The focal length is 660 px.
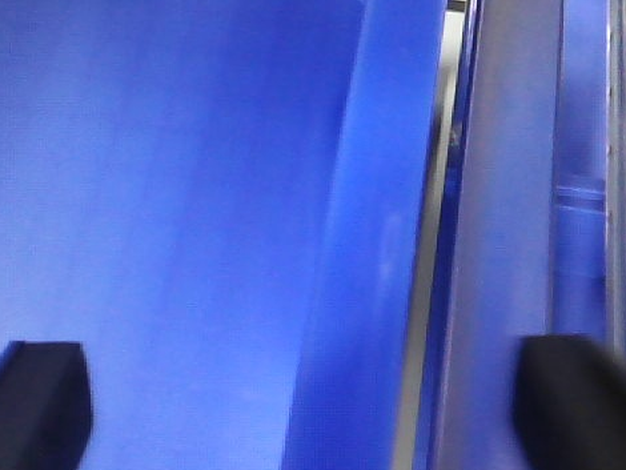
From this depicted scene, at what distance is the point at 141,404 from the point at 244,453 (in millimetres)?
44

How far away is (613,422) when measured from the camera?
93 millimetres

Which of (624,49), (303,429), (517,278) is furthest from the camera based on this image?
(624,49)

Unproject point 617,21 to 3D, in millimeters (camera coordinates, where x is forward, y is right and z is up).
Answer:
(349, 160, 112)

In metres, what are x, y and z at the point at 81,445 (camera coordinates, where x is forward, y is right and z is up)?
(0.114, -0.040, -0.036)

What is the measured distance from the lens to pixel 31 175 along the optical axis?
28.8cm

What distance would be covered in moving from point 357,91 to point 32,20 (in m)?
0.20

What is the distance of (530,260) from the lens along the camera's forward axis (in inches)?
9.84

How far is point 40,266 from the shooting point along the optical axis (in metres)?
0.27

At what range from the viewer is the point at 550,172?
265 mm

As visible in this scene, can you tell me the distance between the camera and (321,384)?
0.16 metres

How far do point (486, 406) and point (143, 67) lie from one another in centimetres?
21.1

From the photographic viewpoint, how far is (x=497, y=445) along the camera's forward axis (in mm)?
215

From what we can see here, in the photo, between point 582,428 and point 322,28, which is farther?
point 322,28

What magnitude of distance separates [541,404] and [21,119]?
268 mm

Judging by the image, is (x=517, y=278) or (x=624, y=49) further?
(x=624, y=49)

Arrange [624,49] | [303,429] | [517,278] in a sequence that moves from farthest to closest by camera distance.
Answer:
[624,49], [517,278], [303,429]

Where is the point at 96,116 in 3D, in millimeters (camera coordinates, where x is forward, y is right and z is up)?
(298, -100, 55)

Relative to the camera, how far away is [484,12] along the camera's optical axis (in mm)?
298

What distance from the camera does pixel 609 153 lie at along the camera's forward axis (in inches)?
12.86

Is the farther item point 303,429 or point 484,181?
point 484,181

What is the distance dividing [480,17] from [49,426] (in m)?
0.26

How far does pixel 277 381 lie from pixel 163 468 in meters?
0.05
